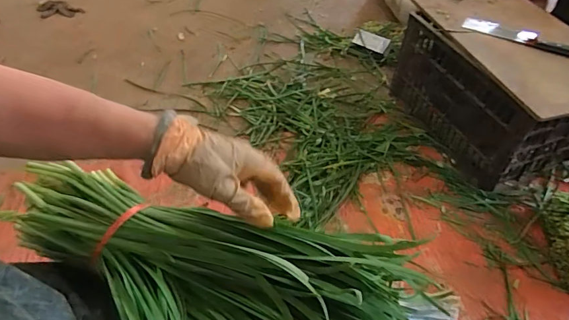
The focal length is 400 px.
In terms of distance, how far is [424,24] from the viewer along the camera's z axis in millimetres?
1103

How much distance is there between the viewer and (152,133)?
1.146 feet

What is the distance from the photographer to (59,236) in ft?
1.33

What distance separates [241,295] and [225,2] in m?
1.56

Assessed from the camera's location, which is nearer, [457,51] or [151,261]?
[151,261]

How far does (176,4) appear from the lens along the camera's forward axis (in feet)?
5.30

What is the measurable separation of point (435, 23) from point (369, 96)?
0.938 feet

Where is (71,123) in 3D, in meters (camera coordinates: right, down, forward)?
(-0.176, -0.030, 0.333)

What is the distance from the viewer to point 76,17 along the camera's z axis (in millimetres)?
1583

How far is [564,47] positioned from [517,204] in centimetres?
40.0

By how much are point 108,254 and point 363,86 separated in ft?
3.56

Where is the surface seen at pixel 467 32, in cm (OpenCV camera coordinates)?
(46.7, -32.8, 103.0)

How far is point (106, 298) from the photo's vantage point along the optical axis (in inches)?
16.39

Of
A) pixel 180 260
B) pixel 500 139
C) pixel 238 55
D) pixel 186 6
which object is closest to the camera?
pixel 180 260

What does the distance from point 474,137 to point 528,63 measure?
0.699ft

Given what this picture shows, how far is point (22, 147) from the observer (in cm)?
33.7

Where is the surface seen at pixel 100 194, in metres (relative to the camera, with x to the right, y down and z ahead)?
(-0.197, 0.037, 0.433)

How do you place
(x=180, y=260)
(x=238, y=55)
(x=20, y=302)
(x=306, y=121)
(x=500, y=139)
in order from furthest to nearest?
(x=238, y=55) → (x=306, y=121) → (x=500, y=139) → (x=180, y=260) → (x=20, y=302)

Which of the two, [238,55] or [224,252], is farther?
[238,55]

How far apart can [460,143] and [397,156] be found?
0.551 feet

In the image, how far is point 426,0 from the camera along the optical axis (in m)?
1.15

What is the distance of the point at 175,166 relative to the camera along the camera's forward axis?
356mm

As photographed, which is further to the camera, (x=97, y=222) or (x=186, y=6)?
(x=186, y=6)
